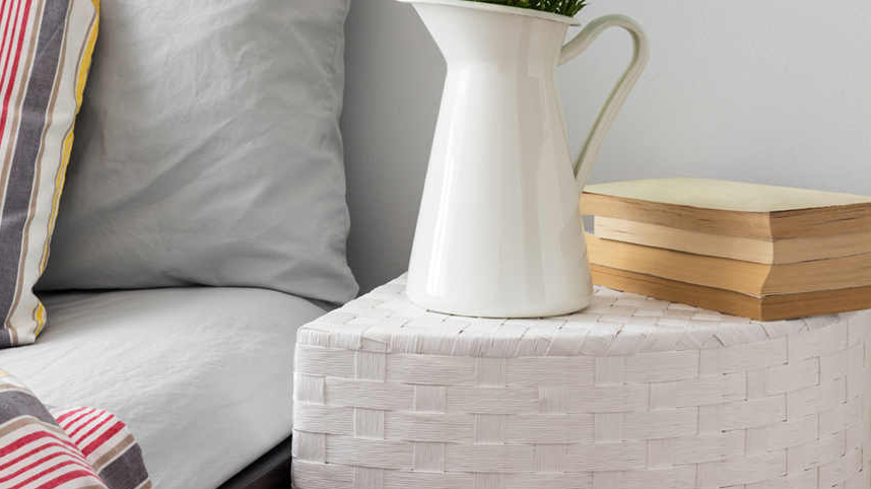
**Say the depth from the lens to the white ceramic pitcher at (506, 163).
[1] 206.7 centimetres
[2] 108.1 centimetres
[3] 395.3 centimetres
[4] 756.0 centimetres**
2

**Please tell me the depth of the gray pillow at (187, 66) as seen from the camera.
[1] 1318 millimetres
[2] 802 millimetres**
1

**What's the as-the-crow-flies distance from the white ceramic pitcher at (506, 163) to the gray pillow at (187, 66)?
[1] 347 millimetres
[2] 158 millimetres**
1

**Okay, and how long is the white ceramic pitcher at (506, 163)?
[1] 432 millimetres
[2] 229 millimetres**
2

